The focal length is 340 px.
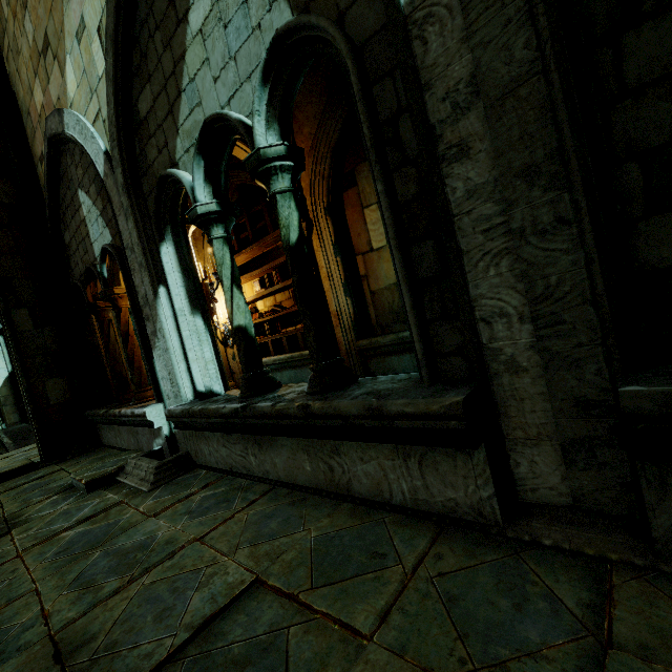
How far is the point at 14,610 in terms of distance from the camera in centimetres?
215

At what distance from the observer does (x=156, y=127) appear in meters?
3.53

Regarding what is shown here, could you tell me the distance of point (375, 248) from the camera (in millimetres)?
6332

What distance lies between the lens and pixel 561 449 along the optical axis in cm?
156

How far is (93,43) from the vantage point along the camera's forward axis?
399 cm

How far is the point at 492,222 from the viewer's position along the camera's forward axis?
1564 mm

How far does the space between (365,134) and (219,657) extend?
2.65 m

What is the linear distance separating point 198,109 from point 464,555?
389cm

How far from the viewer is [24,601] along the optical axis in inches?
87.5

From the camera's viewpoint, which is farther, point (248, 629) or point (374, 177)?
point (374, 177)

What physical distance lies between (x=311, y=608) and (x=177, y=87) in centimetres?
419

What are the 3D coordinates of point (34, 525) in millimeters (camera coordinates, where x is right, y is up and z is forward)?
(-3027, -1900, 3369)

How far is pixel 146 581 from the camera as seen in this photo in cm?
207

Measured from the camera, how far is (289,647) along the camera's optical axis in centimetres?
144

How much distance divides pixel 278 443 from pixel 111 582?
52.5 inches

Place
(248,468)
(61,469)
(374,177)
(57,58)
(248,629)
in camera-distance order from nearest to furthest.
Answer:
1. (248,629)
2. (374,177)
3. (248,468)
4. (57,58)
5. (61,469)

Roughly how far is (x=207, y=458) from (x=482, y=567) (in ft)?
9.92

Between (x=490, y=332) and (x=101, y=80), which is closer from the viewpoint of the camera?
(x=490, y=332)

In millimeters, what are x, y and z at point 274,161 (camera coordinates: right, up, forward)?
(-446, 1268, 2438)

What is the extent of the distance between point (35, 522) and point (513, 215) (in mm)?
4986

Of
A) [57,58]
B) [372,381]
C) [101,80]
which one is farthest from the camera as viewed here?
[57,58]

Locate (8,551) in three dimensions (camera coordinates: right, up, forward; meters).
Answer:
(-2.89, -1.91, 2.97)

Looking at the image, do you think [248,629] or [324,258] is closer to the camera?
[248,629]
